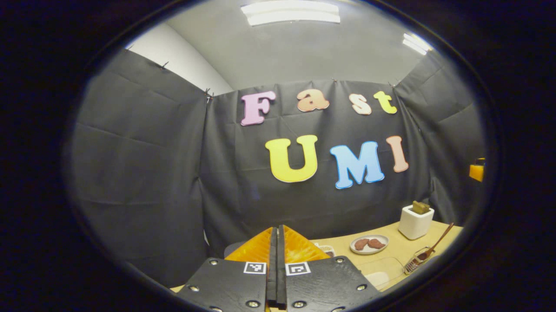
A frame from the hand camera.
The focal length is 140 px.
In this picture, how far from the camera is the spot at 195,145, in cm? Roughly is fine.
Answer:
96 cm
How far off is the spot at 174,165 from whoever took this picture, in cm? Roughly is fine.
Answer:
75 cm
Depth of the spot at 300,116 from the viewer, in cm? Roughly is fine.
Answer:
100 cm
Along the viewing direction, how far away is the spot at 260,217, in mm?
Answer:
836 mm
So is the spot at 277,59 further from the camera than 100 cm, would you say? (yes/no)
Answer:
yes
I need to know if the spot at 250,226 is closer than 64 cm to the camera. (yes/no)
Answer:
no
